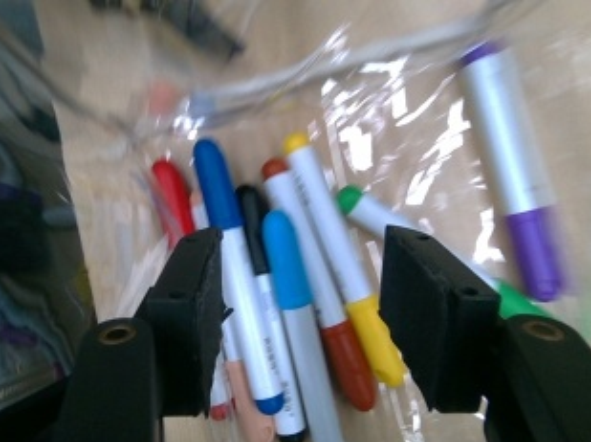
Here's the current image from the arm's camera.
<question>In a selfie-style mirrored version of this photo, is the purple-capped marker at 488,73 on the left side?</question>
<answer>yes</answer>
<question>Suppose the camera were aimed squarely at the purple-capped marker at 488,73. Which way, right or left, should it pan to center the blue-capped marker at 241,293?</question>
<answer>left</answer>
